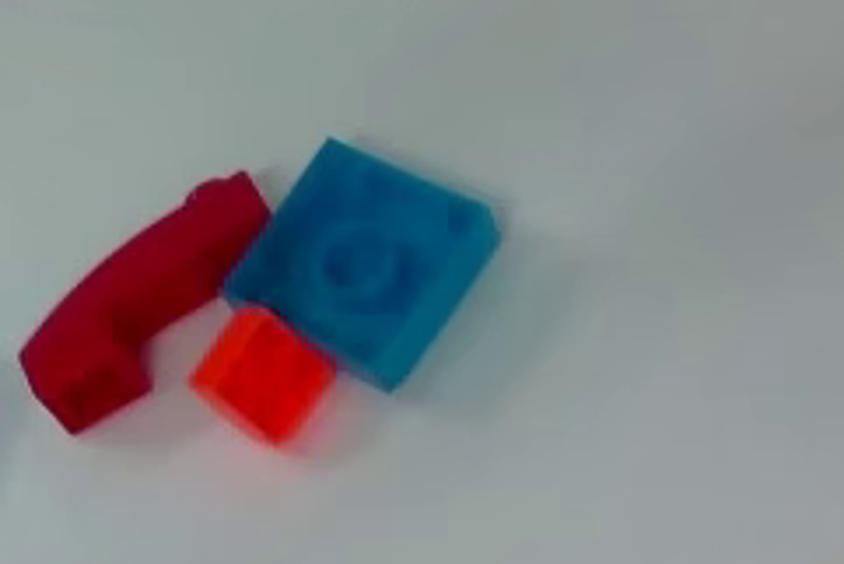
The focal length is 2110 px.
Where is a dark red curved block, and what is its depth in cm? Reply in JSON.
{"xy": [85, 366], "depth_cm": 33.8}
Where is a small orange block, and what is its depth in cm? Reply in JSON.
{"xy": [264, 380], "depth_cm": 33.0}
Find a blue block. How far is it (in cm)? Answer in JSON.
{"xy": [365, 260], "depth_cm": 33.4}
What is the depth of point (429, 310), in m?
0.328
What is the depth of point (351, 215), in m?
0.338
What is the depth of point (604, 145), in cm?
33.8
